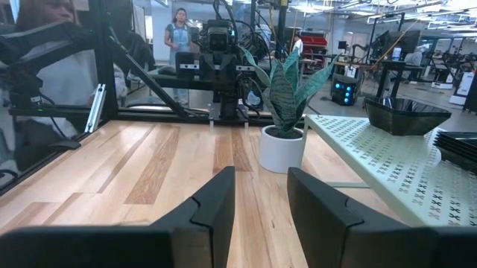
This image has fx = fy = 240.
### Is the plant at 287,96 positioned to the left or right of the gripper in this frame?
right

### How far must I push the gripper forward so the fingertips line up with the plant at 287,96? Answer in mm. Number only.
338

